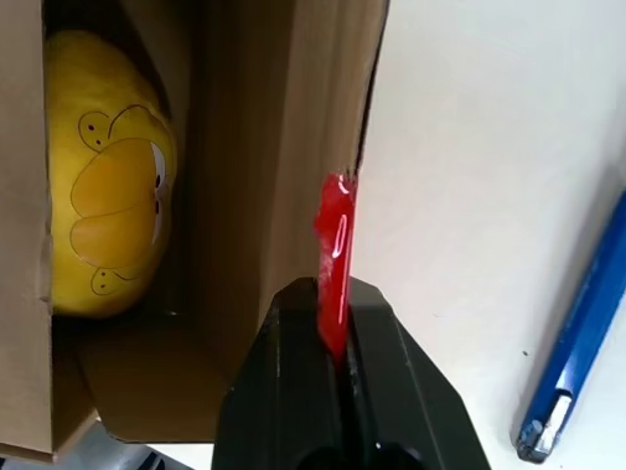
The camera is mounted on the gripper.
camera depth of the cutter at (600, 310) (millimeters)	196
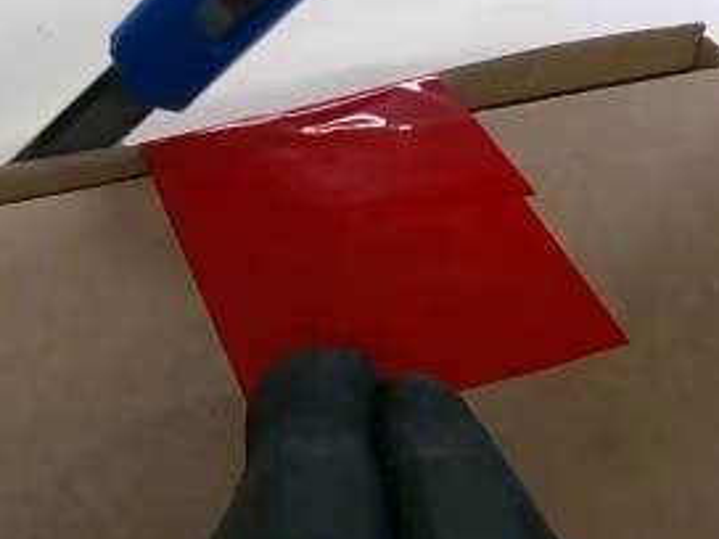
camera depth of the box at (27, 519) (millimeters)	104
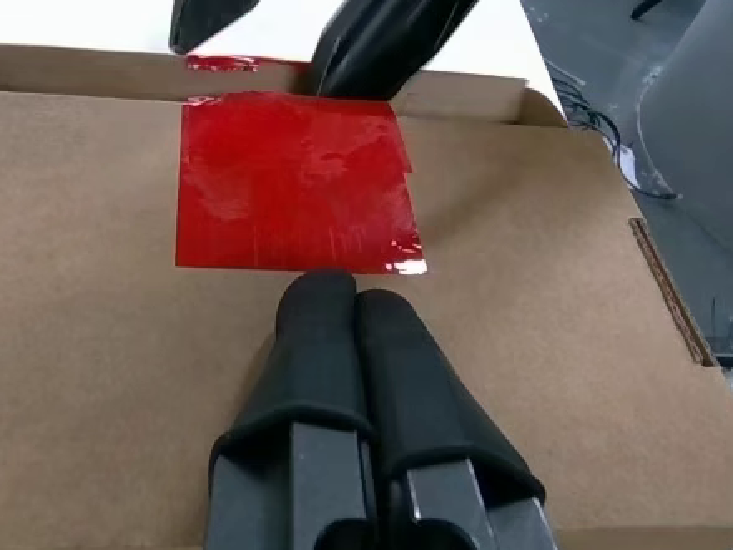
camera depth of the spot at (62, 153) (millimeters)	122
